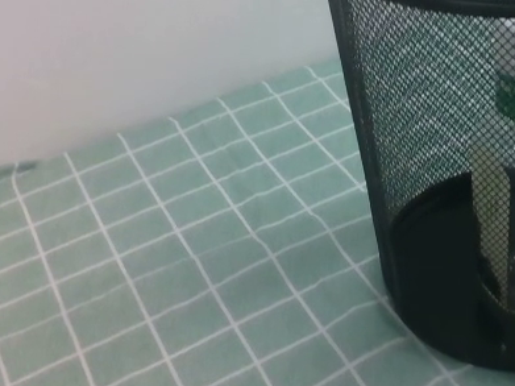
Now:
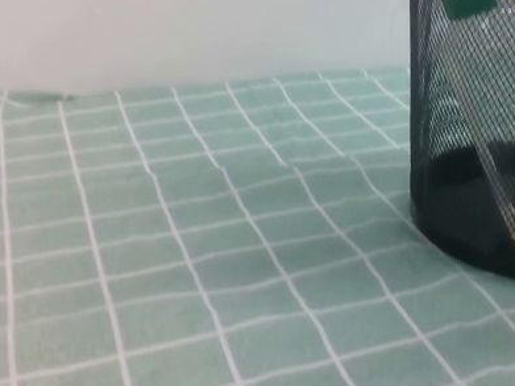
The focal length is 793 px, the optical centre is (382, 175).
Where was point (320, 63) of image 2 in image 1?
[266, 72]
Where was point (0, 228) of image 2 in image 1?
[1, 383]
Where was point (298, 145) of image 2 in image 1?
[263, 203]
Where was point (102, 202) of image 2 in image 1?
[88, 327]
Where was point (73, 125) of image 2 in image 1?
[34, 212]
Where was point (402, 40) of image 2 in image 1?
hidden
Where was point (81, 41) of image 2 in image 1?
[18, 115]
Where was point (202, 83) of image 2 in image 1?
[151, 122]
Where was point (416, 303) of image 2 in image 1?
out of view
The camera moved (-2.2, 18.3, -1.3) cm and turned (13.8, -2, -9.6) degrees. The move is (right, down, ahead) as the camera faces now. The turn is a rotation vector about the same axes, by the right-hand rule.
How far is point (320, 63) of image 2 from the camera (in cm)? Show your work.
In image 1: (266, 72)
Lens distortion: small
With the camera's turn undone = (266, 72) rotated by (-13.8, 2, 9.6) degrees = (297, 248)
Parallax in y = 248 - 63 = 185 px
Pixels from centre = 248 - 175 = 73 px
Depth = (focal length · move down - pixels from centre · move ahead) / parallax = (793 · 18.3 - 73 · (-1.3)) / 185 = (14511.9 - (-94.9)) / 185 = 14606.8 / 185 = 79.0 cm
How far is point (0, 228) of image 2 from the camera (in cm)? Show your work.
In image 1: (1, 383)
Lens distortion: small
With the camera's turn undone = (1, 383) rotated by (-13.8, 2, 9.6) degrees = (-45, 526)
Parallax in y = 526 - 228 = 298 px
Pixels from centre = 526 - 175 = 351 px
Depth = (focal length · move down - pixels from centre · move ahead) / parallax = (793 · 18.3 - 351 · (-1.3)) / 298 = (14511.9 - (-456.3)) / 298 = 14968.2 / 298 = 50.2 cm
